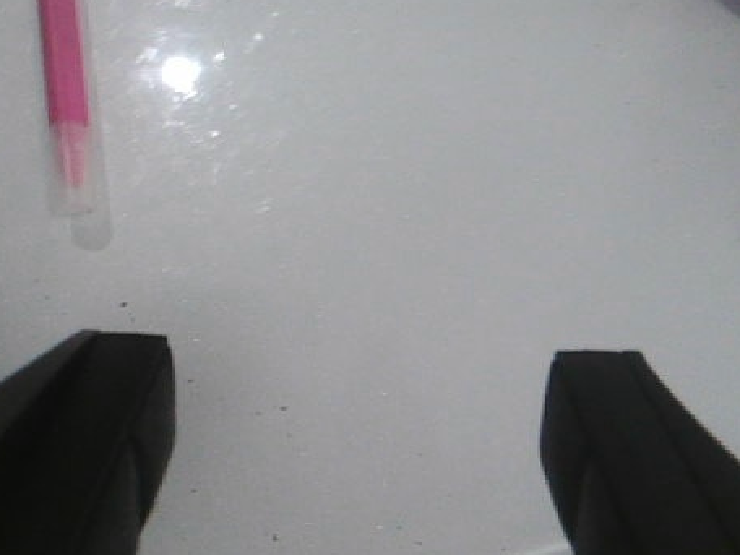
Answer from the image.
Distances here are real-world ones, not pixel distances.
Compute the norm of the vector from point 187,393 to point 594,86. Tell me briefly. Straight line: 209 mm.
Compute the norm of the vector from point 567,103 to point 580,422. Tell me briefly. Straight line: 261 mm.
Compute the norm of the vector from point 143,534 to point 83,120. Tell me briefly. Straight line: 160 mm.
